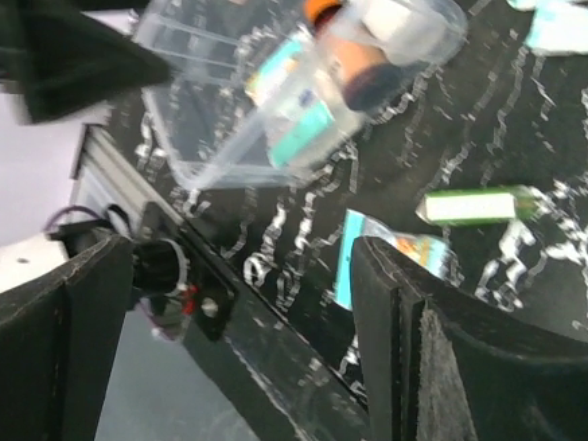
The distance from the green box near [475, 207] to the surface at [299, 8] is 25.8 cm.
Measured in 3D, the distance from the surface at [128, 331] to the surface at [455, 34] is 56.1 cm.
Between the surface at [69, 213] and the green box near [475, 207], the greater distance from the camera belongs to the surface at [69, 213].
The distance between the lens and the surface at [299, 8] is 47.4 cm.
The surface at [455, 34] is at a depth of 36.0 cm.
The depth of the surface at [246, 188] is 53.0 cm.
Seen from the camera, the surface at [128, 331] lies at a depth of 71.5 cm.
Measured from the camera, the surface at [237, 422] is 55.4 cm away.
